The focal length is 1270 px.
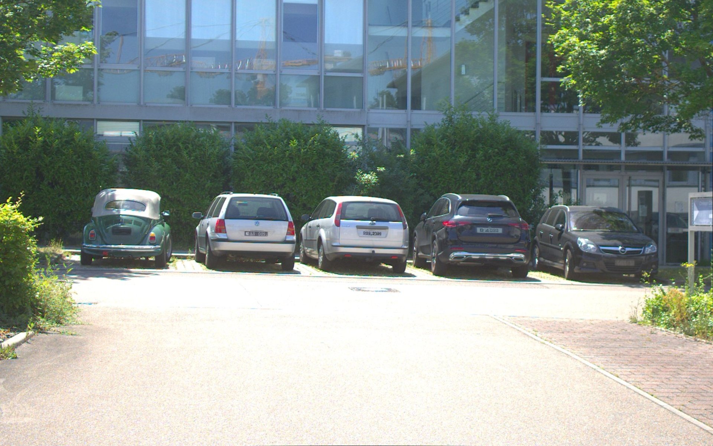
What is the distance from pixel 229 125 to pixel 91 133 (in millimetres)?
6101

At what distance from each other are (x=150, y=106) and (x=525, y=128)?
1021 centimetres

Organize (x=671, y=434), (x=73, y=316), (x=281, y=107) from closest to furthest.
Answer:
(x=671, y=434) → (x=73, y=316) → (x=281, y=107)

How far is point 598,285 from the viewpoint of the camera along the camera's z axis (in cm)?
2391

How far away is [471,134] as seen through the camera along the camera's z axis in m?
30.7

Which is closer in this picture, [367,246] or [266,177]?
[367,246]

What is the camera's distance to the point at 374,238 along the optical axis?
80.8ft

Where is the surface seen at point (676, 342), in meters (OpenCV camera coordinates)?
(3.57, 1.37, 14.13)

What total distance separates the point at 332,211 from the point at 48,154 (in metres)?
7.26

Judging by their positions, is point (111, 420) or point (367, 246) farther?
point (367, 246)

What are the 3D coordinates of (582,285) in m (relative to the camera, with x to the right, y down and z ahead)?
(4.27, 1.24, 23.81)

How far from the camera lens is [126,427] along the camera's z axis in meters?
8.33

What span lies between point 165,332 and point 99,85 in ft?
68.7

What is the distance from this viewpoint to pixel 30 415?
8772mm

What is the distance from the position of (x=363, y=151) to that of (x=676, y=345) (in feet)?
55.2

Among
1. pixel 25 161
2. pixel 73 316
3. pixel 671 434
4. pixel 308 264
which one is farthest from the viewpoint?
pixel 25 161

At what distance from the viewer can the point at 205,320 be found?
1485cm

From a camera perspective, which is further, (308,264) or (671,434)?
(308,264)

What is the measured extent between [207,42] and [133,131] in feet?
10.2

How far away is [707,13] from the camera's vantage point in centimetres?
2651

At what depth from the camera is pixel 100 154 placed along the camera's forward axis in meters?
29.5

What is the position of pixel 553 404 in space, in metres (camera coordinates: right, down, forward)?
(1.49, 1.38, 9.51)

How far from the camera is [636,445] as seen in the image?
312 inches
